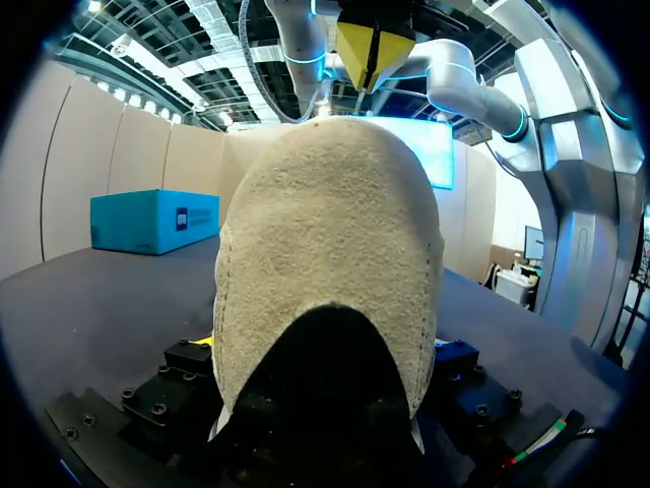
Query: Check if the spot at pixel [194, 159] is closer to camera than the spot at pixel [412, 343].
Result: no
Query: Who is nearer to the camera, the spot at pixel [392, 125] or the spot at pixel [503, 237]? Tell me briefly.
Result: Pretty sure it's the spot at pixel [392, 125].
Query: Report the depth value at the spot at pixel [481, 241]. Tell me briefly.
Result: Estimated at 2.31 m.
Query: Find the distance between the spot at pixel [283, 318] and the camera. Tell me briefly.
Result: I'd say 0.06 m.
